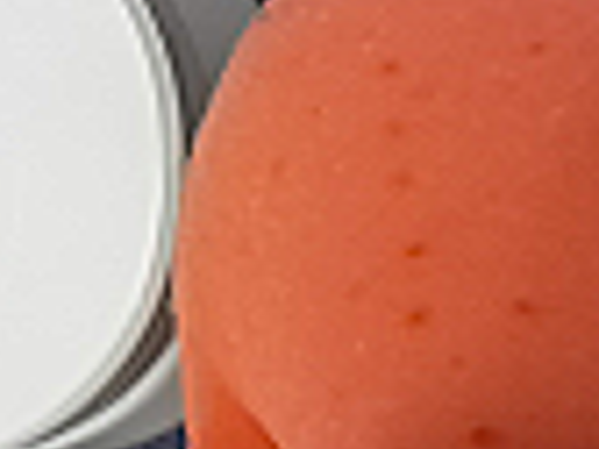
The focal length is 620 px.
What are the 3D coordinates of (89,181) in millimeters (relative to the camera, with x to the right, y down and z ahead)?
(-86, -17, 255)

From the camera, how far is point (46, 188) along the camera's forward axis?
263 millimetres

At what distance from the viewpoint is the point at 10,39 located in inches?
10.45

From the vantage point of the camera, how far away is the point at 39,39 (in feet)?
0.854

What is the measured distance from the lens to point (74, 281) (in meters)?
0.265

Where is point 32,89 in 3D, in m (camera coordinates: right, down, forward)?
(-0.113, -0.057, 0.263)

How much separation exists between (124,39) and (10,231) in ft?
0.323

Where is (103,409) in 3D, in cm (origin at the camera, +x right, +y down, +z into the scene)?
(-9.4, 8.9, 29.3)

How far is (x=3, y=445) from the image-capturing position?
291 millimetres

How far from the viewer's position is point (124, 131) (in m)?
0.248

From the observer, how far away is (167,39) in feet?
0.811

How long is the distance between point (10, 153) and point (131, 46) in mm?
74

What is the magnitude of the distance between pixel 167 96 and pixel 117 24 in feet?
0.120

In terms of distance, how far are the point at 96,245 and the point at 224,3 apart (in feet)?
0.403

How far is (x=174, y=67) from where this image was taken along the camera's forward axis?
24.4cm

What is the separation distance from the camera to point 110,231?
25.3 centimetres

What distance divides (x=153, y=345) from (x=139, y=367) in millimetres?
14
